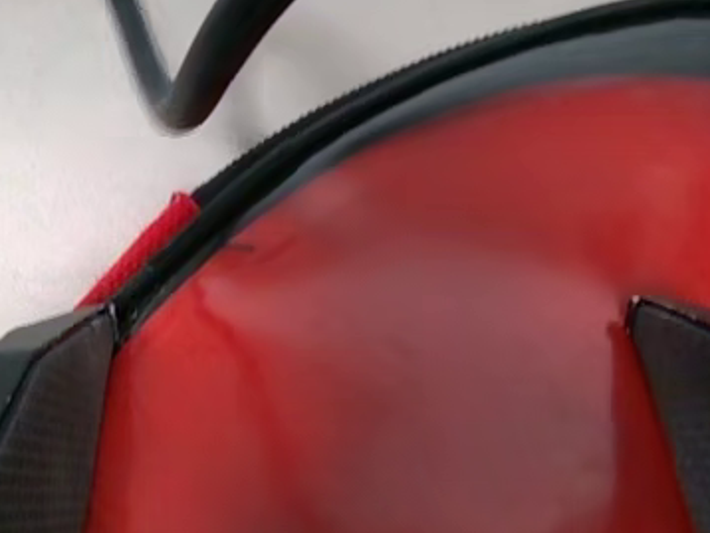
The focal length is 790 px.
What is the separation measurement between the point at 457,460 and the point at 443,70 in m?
0.057

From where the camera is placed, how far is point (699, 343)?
0.291 feet

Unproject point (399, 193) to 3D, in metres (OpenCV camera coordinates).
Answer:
(0.006, -0.010, 0.110)

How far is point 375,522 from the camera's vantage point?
92 mm

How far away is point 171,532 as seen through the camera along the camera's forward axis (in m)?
0.088

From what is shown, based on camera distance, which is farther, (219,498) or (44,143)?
(44,143)

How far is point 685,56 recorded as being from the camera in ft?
0.416

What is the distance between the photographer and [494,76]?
12.0 centimetres

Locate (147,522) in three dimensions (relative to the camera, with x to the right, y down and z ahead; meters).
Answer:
(-0.024, 0.030, 0.088)

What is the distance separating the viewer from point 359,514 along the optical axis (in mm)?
93

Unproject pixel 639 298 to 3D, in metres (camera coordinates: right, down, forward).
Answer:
(0.036, 0.004, 0.103)

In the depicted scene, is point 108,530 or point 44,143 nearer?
point 108,530

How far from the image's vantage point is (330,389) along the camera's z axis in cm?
9.8

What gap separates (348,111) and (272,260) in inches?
1.03

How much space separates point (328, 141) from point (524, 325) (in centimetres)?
3.7

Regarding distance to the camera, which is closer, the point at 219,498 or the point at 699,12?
the point at 219,498

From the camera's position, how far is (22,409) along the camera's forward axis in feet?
0.223

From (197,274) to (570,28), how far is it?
0.071m

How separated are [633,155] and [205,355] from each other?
6.8 cm

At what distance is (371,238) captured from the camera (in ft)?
0.351
